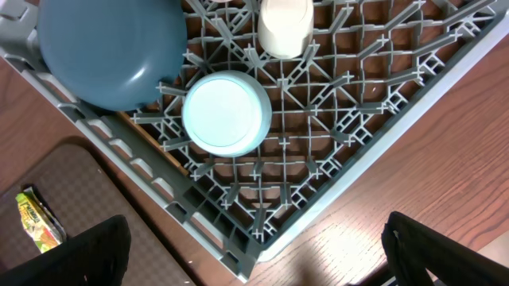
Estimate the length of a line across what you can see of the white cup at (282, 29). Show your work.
True size ≈ 6.3 cm
Edges: (258, 29), (312, 29)
Size in pixels = 312 - 258 = 54 px
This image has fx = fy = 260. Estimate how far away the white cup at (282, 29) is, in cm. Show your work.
Depth = focal length × true size / size in pixels = 260 × 6.3 / 54 = 30.3 cm
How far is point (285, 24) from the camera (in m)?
0.283
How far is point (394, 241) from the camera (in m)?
0.090
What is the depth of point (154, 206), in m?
0.437
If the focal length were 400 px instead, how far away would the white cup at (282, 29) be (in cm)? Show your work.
Depth = focal length × true size / size in pixels = 400 × 6.3 / 54 = 46.7 cm
